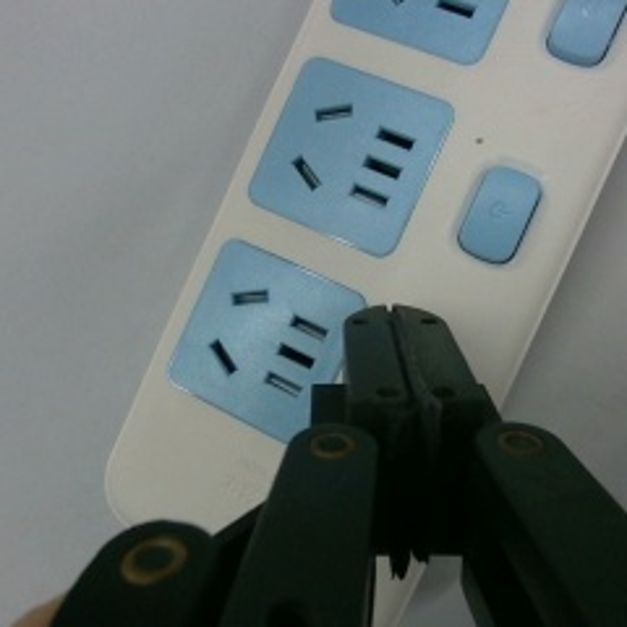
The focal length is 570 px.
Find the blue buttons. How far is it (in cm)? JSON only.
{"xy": [500, 212], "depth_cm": 10.9}
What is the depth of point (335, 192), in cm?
11.7
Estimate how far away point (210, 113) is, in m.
0.157
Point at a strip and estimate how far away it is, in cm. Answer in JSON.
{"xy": [369, 163], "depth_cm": 11.6}
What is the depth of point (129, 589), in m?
0.052
